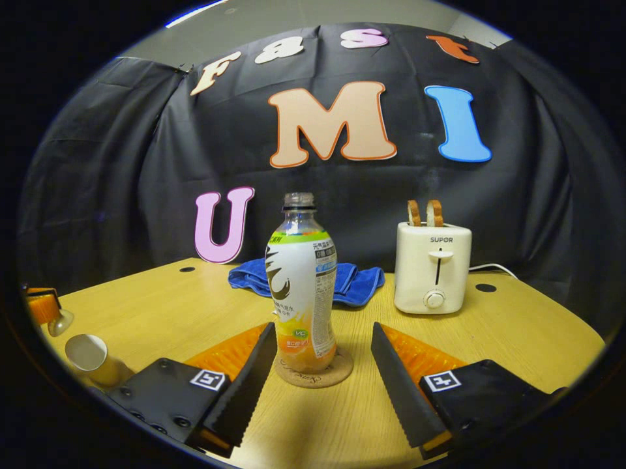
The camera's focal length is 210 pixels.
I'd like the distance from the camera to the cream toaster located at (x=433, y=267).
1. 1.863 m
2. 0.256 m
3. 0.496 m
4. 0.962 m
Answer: 2. 0.256 m
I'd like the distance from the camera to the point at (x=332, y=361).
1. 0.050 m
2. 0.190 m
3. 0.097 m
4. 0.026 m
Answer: 2. 0.190 m
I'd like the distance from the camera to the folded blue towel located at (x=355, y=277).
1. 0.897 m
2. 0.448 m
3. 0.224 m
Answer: 2. 0.448 m
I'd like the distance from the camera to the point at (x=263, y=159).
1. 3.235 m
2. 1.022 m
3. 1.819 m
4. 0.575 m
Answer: 4. 0.575 m
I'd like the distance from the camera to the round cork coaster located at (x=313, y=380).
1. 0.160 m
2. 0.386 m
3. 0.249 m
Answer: 1. 0.160 m
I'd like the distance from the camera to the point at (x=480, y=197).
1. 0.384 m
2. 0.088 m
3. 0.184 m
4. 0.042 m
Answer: 1. 0.384 m
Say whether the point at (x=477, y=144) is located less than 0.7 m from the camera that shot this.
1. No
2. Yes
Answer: 2. Yes
